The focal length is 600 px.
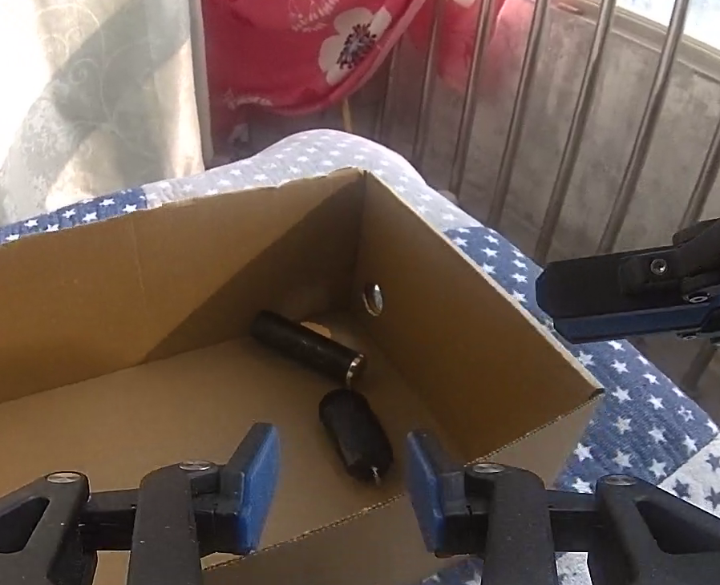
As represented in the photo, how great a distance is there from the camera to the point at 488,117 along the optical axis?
1342mm

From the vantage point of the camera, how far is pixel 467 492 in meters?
0.101

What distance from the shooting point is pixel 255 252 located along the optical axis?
36.2cm

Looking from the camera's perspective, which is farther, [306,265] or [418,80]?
[418,80]

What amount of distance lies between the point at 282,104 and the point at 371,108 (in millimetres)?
238

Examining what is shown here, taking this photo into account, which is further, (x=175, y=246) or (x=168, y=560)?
(x=175, y=246)

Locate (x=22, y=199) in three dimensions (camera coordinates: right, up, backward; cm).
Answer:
(-62.6, 17.8, -99.7)

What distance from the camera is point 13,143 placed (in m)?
0.938

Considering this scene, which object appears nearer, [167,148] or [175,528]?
[175,528]

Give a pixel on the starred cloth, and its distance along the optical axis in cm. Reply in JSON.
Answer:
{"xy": [647, 413], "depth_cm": 35.3}

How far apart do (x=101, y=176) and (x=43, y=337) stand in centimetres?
93.4

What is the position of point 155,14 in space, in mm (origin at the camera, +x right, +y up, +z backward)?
(-394, 544, -1051)

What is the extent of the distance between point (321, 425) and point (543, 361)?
0.140 m

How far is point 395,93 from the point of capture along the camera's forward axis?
1.523 metres

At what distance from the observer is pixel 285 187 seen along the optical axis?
34.8 centimetres

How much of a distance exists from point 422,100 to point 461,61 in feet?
0.556

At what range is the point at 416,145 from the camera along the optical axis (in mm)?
1555

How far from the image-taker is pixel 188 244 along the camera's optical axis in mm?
339

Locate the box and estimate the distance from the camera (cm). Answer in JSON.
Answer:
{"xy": [46, 333], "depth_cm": 32.1}
